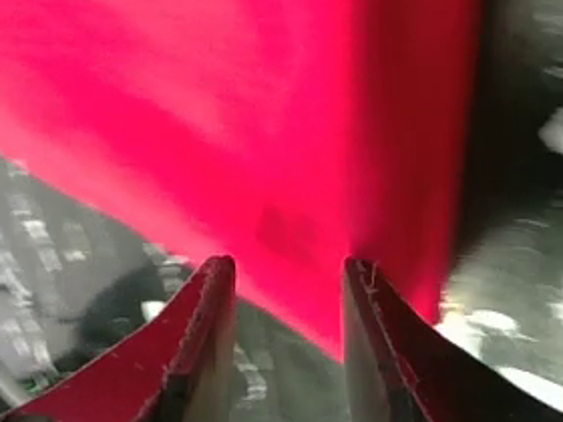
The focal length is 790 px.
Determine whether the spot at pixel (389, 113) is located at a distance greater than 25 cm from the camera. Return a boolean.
false

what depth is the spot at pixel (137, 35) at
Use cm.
Maybe 16.3 cm.

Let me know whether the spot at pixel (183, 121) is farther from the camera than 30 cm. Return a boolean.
false

